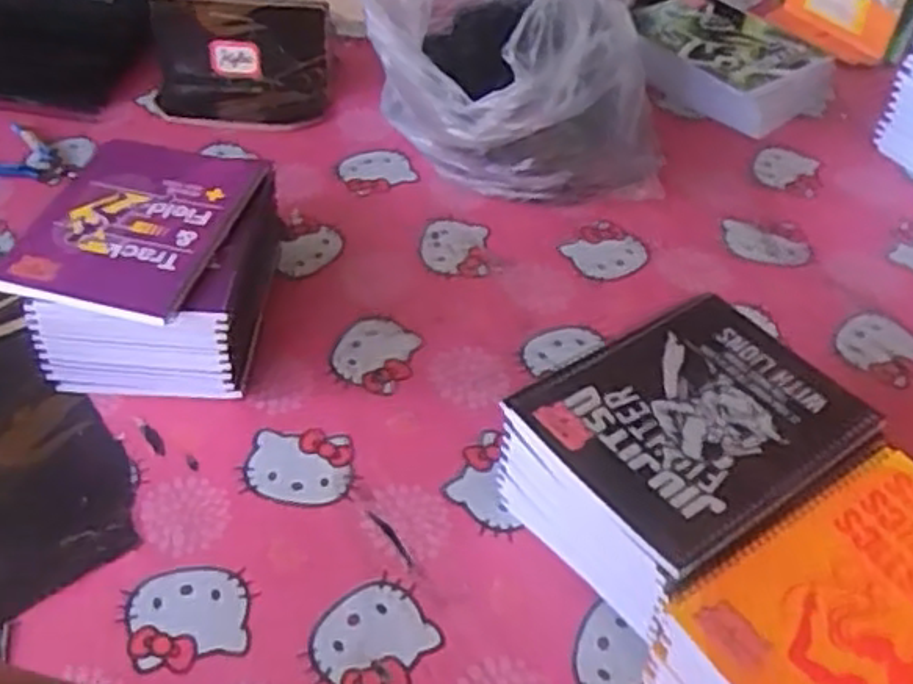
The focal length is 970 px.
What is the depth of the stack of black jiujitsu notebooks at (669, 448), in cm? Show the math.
Endpoints: (547, 547), (778, 341)
True size: about 21.3 cm
Apparent size = sqrt((778 - 547)^2 + (547 - 341)^2) = 310 px
Distance = focal length * true size / apparent size = 970 * 21.3 / 310 = 66.6 cm
